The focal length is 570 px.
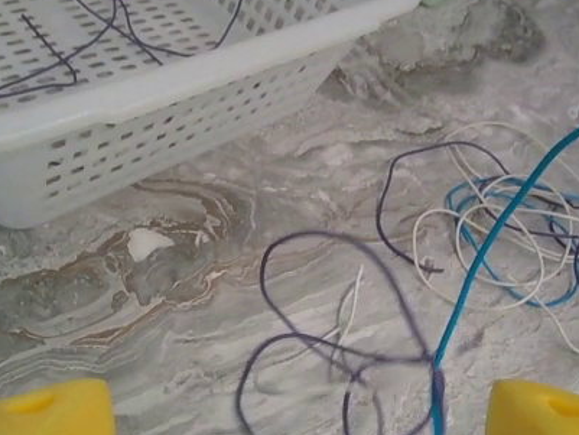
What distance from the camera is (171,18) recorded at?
1.258 feet

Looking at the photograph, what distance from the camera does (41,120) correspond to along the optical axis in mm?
173

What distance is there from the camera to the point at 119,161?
0.25 meters

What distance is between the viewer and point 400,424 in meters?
0.25

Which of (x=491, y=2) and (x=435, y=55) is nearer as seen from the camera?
(x=435, y=55)

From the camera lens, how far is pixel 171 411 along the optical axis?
0.23 m

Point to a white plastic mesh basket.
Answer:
(113, 110)

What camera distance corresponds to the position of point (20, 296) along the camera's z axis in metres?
0.25

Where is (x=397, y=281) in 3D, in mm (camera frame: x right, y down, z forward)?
(57, 34, 302)

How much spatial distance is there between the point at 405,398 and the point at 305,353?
0.05 meters

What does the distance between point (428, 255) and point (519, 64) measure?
245 millimetres

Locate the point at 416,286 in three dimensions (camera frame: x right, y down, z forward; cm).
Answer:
(6.8, 3.7, 30.3)

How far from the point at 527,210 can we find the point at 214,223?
7.88 inches

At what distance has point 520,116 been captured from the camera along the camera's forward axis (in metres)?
0.43

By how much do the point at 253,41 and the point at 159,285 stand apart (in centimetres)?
12.0

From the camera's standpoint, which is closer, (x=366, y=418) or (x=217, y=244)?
(x=366, y=418)

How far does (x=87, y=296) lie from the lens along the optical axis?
25.4 centimetres

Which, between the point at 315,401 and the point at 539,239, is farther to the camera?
the point at 539,239
